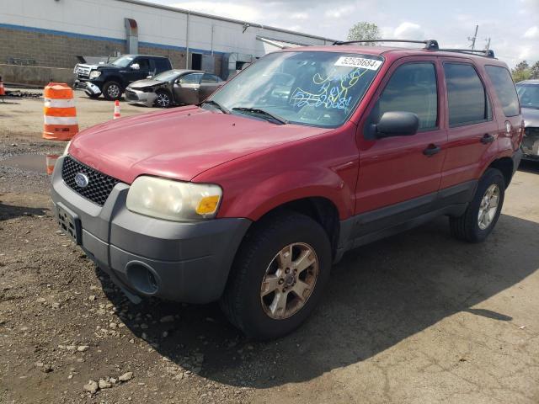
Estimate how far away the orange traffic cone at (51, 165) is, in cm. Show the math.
Edges: (56, 154), (47, 174)
Real span ≈ 30.1 cm
Apparent span = sqrt((56 - 47)^2 + (174 - 154)^2) = 22 px
Focal length ≈ 460 px
Distance from the camera = focal length * real span / apparent span = 460 * 30.1 / 22 = 629.4 cm
